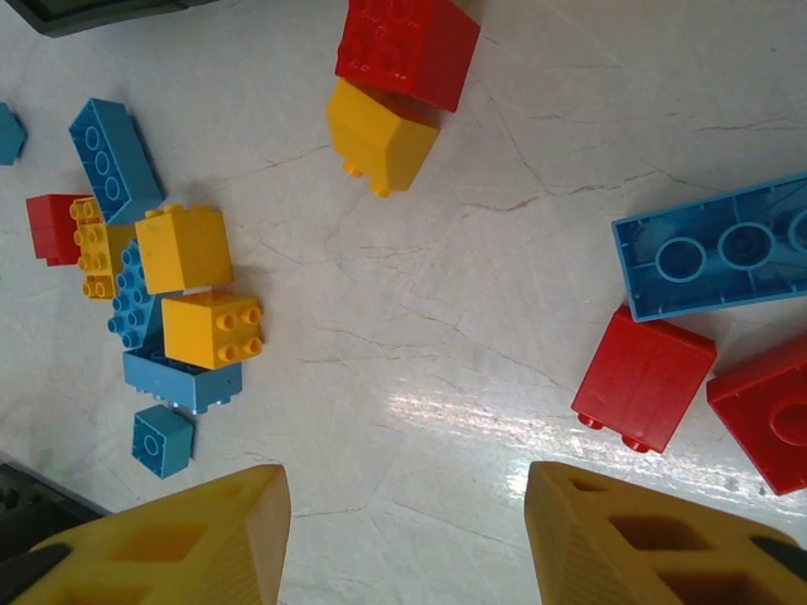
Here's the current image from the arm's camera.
1. is the yellow brick at column 183, row 242 sitting to the left of the fingers?
A) No
B) Yes
B
2. What displacement of the red lego at column 405, row 47, in camera-frame left/right, up/down and forward/back, would make it coincide with the yellow brick at column 183, row 242?
A) right 10.9 cm, up 5.1 cm, forward 8.9 cm
B) left 10.9 cm, up 5.1 cm, forward 8.9 cm
C) right 10.9 cm, down 5.1 cm, forward 8.9 cm
D) left 10.9 cm, down 5.1 cm, forward 8.9 cm
D
